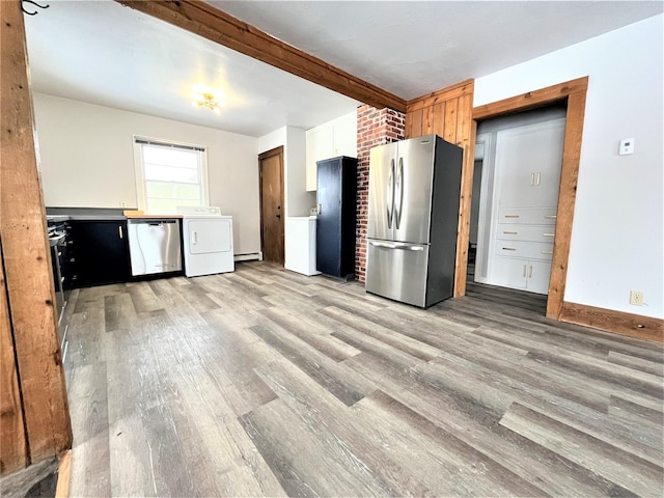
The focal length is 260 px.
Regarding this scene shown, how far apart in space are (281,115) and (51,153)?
3.20 metres

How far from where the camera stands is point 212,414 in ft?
4.19

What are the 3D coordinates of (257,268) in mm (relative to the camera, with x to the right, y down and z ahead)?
(-1367, 354, 4797)

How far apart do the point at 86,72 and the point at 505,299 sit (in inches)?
215

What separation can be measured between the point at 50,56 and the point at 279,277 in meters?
3.42

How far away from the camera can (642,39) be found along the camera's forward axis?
6.64 feet

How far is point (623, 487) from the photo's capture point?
0.95 meters

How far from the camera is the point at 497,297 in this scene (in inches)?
127

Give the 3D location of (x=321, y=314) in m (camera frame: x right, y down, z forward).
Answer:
(-0.11, 0.65, 2.57)

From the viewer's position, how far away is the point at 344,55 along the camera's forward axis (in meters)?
2.52

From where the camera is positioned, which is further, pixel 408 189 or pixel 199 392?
pixel 408 189

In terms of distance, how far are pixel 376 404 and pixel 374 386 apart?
5.7 inches

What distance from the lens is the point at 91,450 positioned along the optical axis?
3.51 feet

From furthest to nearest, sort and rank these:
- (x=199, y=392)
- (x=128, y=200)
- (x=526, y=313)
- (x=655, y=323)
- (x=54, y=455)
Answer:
1. (x=128, y=200)
2. (x=526, y=313)
3. (x=655, y=323)
4. (x=199, y=392)
5. (x=54, y=455)

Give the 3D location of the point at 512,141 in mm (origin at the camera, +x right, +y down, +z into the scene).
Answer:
(2471, -1474, 3572)

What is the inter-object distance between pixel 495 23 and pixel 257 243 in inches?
192

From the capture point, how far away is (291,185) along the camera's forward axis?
15.5 feet

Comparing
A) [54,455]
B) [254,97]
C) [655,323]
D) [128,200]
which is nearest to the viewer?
[54,455]

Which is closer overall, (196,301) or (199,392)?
(199,392)

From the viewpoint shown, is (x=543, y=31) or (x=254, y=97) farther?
(x=254, y=97)

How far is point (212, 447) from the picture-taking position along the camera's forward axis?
1.09 metres

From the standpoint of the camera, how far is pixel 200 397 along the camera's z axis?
1.39 metres

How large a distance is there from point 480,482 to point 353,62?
10.7 feet
